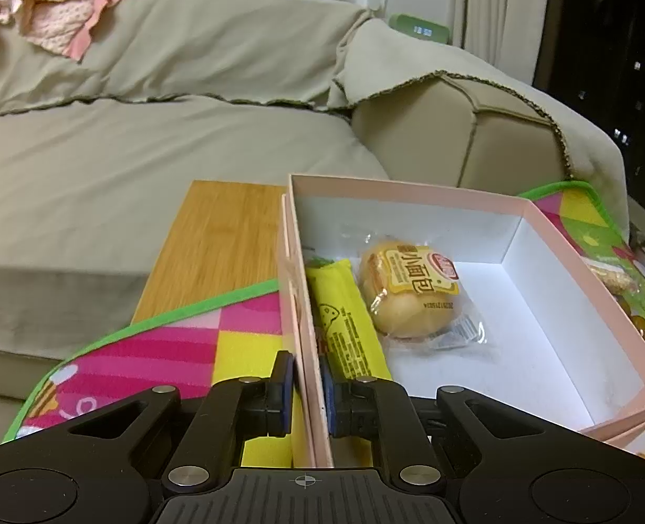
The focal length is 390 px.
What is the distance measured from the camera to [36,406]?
15.5 centimetres

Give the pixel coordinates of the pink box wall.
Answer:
[310, 341]

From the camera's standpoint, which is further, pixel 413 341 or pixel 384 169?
pixel 384 169

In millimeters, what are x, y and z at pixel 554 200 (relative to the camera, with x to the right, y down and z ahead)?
(285, -75, 419)

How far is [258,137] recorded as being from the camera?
64.8 centimetres

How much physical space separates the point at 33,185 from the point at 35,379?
0.300 meters

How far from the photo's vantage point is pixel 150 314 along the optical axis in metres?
0.230

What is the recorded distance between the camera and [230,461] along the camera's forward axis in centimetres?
6.4

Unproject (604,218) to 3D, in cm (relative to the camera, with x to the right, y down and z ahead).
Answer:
(39.4, -6.1, 44.5)

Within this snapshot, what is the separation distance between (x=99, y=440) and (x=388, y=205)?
0.773 ft

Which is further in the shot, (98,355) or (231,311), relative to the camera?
(231,311)

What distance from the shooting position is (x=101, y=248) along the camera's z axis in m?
0.397

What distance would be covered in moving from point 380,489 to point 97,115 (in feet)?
2.781

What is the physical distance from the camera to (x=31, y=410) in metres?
0.154

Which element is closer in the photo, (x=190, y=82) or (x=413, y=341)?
(x=413, y=341)

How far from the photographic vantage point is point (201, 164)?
542mm

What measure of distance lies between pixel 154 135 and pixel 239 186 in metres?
0.329

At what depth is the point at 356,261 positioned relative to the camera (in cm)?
27.7
